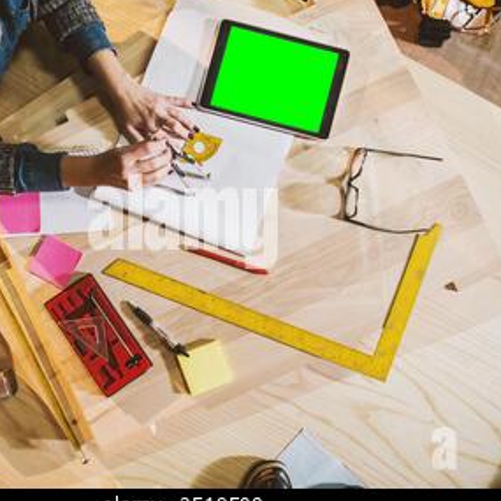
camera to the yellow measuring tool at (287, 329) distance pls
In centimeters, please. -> Approximately 129.4 cm
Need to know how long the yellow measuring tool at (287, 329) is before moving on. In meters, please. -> Approximately 0.521 m
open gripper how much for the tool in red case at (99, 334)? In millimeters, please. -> Approximately 94 mm
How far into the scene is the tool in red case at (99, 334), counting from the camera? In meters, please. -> Approximately 1.292 m
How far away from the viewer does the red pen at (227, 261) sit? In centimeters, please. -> Approximately 131.2 cm
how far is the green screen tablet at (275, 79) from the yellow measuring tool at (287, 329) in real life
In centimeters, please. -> Approximately 44.0 cm
